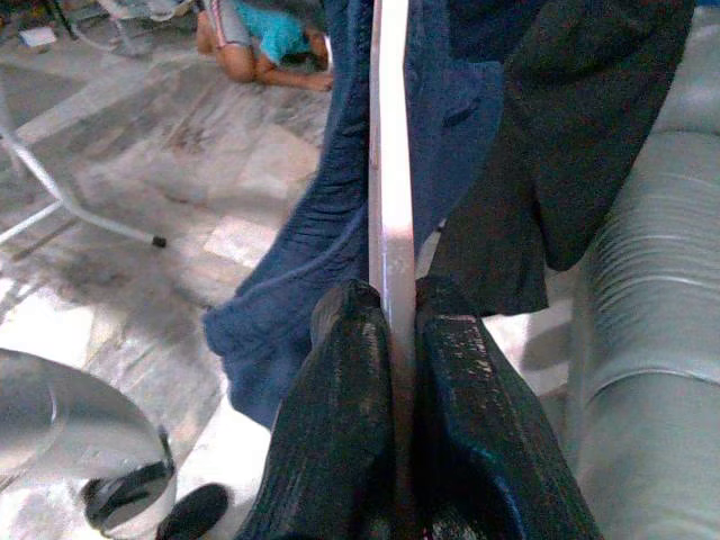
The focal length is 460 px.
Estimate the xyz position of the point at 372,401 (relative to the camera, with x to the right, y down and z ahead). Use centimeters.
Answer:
(0.2, 1.8, 6.0)

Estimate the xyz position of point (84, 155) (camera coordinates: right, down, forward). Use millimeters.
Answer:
(-807, -318, 1320)

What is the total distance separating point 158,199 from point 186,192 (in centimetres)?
7.3

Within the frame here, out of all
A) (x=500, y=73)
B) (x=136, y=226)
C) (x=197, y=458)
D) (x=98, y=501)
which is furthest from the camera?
(x=136, y=226)

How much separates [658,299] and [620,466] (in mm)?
206

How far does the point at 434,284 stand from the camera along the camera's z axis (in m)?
0.08

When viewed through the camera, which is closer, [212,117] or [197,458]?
[197,458]

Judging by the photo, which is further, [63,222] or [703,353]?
[63,222]

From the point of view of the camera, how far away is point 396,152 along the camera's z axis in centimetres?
8.9

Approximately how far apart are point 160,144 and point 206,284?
0.60 m

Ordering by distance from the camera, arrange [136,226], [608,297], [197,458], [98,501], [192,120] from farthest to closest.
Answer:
[192,120]
[136,226]
[197,458]
[608,297]
[98,501]

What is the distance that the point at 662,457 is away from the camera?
1.453 ft

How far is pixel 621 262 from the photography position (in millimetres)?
616

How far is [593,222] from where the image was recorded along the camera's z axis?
657 mm

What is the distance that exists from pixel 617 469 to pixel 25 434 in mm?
531

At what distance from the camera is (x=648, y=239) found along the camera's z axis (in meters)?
0.61

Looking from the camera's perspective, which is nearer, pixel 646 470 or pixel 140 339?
pixel 646 470

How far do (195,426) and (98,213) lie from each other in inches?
26.08

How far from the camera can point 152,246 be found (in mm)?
1084

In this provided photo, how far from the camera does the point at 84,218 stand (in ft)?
3.56

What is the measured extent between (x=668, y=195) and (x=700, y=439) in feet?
1.21

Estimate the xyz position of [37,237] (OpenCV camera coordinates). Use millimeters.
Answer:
(-779, -64, 1088)

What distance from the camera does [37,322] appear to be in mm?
940
